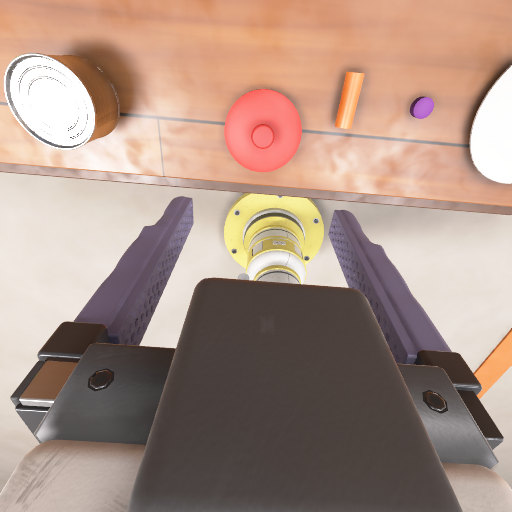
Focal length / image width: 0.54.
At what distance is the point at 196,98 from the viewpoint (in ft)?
0.88

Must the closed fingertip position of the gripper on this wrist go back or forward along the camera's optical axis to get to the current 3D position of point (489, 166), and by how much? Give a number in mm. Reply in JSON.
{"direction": "forward", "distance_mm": 123}

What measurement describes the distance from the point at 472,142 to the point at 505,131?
3.1 cm

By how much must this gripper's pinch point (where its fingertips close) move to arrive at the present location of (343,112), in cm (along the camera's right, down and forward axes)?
(7.6, -10.8, 9.3)

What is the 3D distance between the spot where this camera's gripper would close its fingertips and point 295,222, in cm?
94.5

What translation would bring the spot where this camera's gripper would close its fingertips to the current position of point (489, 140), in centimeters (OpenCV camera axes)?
(22.4, -8.9, 10.9)

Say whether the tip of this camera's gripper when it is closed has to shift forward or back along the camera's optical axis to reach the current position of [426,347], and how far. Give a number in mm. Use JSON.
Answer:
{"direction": "back", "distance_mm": 85}

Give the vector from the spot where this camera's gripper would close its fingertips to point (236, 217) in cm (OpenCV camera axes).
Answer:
(-8.3, -13.3, 98.2)

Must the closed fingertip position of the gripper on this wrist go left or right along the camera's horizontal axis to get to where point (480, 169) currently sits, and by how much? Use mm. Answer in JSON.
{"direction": "right", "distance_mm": 227}

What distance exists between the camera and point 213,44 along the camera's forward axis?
24.5cm

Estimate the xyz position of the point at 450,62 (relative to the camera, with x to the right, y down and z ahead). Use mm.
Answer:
(171, -170, 249)

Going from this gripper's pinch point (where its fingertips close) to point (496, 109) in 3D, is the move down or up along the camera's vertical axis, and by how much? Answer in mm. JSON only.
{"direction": "up", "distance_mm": 112}

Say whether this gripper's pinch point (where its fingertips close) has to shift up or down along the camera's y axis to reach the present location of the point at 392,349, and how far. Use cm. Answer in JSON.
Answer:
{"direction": "down", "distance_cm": 5.3}

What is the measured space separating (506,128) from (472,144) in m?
0.03

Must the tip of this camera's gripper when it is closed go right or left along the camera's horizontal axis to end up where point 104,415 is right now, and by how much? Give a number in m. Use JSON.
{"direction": "left", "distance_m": 0.031}

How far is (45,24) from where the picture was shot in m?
0.24

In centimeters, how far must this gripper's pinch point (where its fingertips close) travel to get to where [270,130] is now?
13.4

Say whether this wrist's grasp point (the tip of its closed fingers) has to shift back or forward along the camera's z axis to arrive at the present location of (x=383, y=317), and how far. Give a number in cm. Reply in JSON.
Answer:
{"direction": "back", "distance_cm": 7.1}

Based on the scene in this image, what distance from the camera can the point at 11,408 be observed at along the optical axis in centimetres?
211.4

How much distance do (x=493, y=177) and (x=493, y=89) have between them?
0.09m
